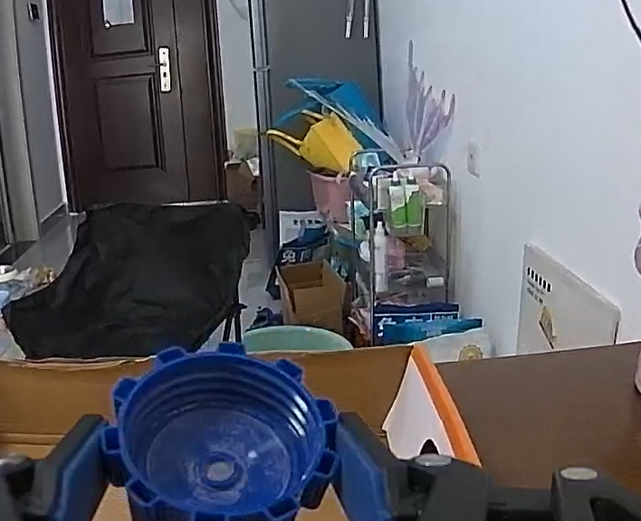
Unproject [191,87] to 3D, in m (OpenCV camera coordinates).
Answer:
(-0.858, -1.184, 4.432)

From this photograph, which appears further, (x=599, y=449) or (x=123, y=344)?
(x=123, y=344)

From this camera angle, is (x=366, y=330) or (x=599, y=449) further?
(x=366, y=330)

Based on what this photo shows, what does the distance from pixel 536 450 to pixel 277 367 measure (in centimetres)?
34.2

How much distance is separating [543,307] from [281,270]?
1197 millimetres

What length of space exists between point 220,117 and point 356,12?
6.247 feet

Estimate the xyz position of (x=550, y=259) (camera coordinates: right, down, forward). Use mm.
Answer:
(475, -4, 1337)

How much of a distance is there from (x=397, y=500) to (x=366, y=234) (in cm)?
207.2

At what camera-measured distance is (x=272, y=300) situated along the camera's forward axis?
2594 mm

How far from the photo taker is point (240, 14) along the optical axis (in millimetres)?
4327

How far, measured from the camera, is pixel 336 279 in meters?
2.281

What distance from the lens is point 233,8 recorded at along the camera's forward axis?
431.4 cm

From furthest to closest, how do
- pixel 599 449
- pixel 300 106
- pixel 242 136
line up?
1. pixel 242 136
2. pixel 300 106
3. pixel 599 449

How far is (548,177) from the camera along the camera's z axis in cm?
135.0

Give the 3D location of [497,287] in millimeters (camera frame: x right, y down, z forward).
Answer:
(452, 66, 1680)

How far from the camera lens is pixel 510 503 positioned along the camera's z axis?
0.313ft

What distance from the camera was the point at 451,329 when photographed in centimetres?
178.1

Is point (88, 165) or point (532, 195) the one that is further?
point (88, 165)

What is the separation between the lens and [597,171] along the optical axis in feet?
3.750

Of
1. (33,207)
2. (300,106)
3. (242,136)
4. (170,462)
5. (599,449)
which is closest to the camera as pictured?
(170,462)

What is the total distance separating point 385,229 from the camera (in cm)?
198.1

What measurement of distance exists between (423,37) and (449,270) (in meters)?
0.783
